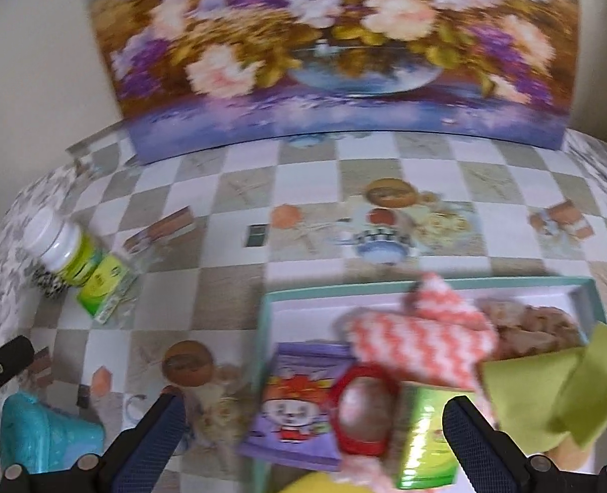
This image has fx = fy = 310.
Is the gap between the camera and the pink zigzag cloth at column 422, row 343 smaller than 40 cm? yep
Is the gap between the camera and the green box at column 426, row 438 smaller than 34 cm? yep
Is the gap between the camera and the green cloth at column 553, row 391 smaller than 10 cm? nope
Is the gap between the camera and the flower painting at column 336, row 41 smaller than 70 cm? yep
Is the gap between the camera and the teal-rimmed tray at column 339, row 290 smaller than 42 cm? yep
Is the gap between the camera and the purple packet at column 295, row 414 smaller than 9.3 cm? nope
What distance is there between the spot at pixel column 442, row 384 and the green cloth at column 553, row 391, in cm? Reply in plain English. The Euclidean distance from the spot at pixel column 442, row 384 to the green cloth at column 553, row 391 measures 8 cm.
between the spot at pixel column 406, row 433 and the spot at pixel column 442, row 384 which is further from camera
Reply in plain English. Of the two, the spot at pixel column 406, row 433 and the spot at pixel column 442, row 384, the farther is the spot at pixel column 442, row 384.
